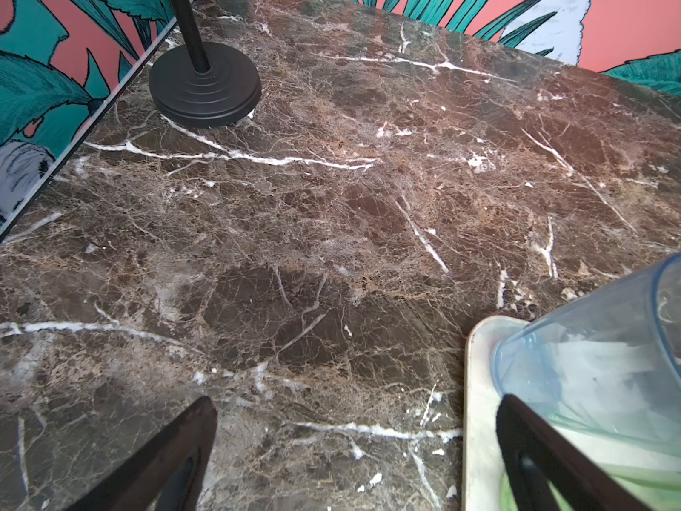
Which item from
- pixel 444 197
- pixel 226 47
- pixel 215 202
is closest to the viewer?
pixel 215 202

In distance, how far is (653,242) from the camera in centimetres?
30.7

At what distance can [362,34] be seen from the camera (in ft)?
1.308

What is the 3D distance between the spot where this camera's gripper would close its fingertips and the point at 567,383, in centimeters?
14.2

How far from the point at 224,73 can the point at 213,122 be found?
0.057 metres

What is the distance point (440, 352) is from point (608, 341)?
12.3cm

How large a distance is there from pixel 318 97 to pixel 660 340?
1.143ft

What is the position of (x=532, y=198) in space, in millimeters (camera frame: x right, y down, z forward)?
(218, -61, 314)

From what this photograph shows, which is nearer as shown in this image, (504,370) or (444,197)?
(504,370)

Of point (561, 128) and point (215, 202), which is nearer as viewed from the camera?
point (215, 202)

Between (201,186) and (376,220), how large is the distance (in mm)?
172

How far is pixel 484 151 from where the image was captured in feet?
1.099

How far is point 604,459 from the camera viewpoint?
0.189 metres

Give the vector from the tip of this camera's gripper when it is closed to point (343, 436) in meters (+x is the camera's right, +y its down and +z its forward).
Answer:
(-0.001, 0.074, 0.117)

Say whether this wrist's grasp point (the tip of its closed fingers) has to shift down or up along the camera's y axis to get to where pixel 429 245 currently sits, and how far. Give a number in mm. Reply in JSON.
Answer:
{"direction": "up", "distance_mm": 58}

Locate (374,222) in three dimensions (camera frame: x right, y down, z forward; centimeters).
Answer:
(3.4, -3.1, 28.3)

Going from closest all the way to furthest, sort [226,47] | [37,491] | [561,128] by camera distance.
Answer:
1. [37,491]
2. [226,47]
3. [561,128]

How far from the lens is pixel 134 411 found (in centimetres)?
20.8

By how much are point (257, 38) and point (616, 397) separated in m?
0.470

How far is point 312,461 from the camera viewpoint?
20.5cm

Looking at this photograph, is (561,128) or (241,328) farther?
(561,128)

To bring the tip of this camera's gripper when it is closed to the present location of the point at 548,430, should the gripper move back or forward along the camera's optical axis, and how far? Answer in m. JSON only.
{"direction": "back", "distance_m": 0.022}

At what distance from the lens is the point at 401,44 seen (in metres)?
0.400

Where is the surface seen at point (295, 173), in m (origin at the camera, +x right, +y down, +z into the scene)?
(-0.046, -0.080, 0.296)

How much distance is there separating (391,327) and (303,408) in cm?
9.0

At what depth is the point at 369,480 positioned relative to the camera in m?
0.203

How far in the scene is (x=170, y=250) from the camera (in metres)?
0.254
